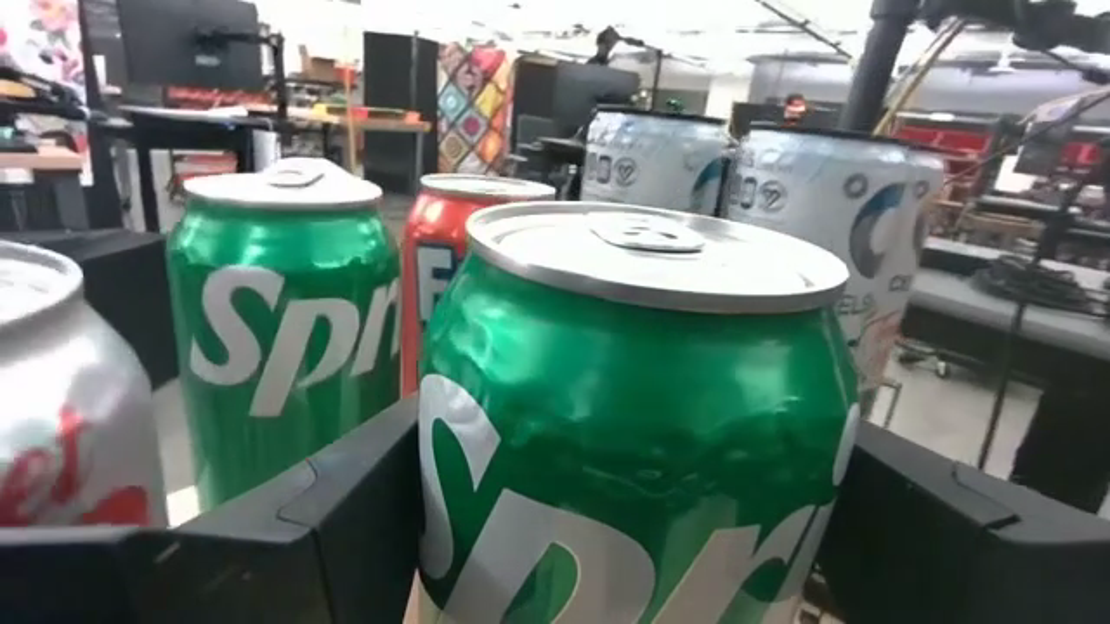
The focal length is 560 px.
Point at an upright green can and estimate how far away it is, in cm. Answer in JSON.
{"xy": [633, 416], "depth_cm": 5.9}
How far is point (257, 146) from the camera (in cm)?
288.0
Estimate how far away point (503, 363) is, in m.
0.064
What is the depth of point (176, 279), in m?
0.150
